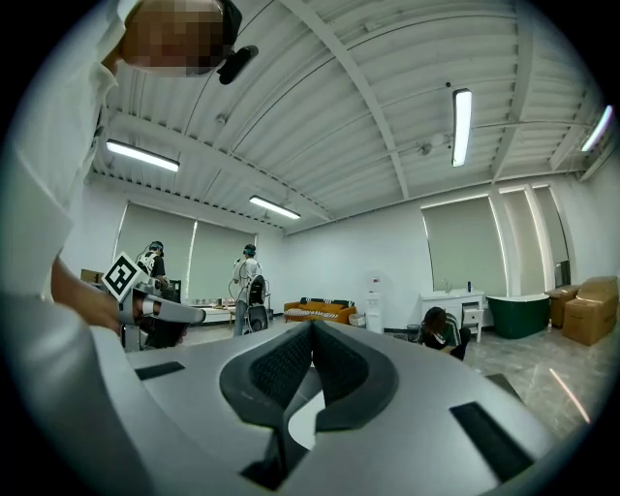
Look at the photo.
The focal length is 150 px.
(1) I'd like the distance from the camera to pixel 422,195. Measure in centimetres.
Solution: 243.6 centimetres, roughly.
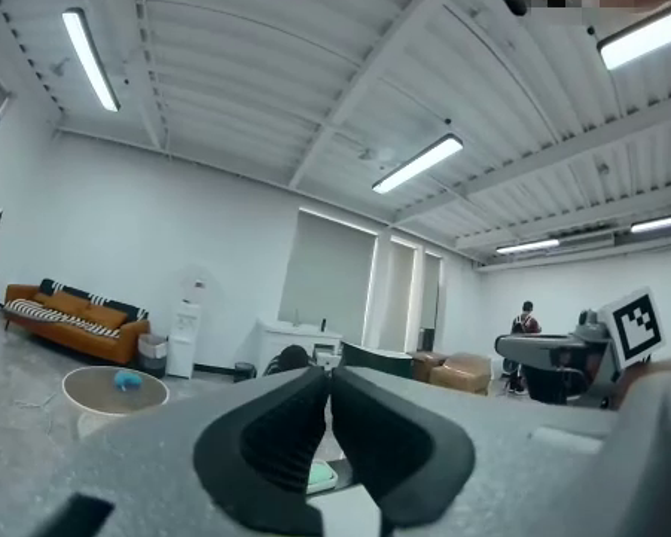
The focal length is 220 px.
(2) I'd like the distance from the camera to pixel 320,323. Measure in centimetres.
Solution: 343.0 centimetres, roughly.
